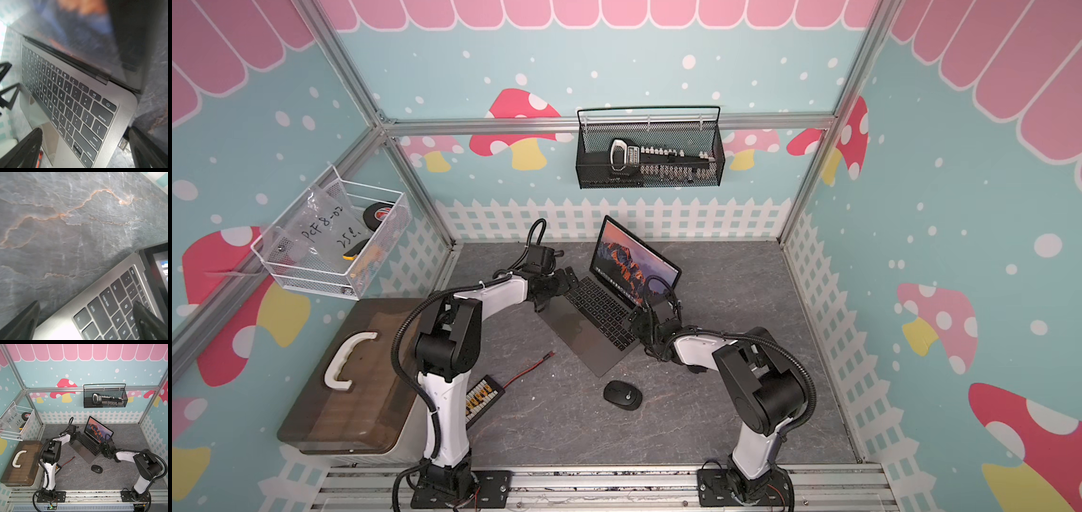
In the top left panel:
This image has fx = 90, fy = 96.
How far across, left or right, is the wireless mouse receiver @ column 122, row 143 from the jaws? Measure in centimeters.
Right by 4.1 centimetres
In the wrist cam view, is the wireless mouse receiver @ column 122, row 143 up or down from where the gripper points, and by how much? Measure in centimeters.
Down by 1.5 centimetres
